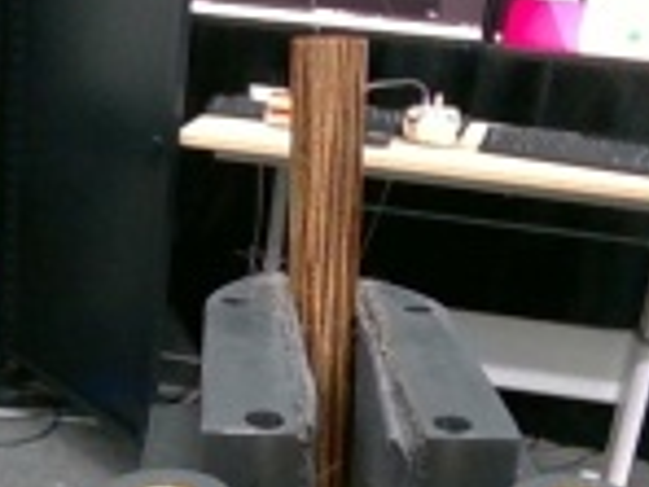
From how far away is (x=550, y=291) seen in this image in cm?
200.9

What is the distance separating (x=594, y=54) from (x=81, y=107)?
2.997 ft

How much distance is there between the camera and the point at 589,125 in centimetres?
195.8

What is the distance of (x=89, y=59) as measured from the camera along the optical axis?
172.2 cm

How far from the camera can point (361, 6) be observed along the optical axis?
174.5cm

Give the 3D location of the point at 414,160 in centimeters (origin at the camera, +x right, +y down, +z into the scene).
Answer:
(13.0, -12.1, 144.7)

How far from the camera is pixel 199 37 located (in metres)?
1.909

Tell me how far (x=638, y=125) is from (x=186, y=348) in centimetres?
105.8

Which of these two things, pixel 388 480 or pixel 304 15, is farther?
pixel 304 15

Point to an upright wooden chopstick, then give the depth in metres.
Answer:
[322,173], 0.099 metres

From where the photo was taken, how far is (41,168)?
188.5 cm

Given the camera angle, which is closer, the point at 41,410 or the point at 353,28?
the point at 353,28

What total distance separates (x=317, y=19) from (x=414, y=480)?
172.6 cm

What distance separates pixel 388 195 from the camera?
6.400 ft

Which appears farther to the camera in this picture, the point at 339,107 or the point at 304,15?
the point at 304,15

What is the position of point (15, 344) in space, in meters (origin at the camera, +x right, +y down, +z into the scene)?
(-0.683, 0.222, 2.047)

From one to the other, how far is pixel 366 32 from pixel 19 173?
30.24 inches

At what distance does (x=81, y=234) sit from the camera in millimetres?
1801
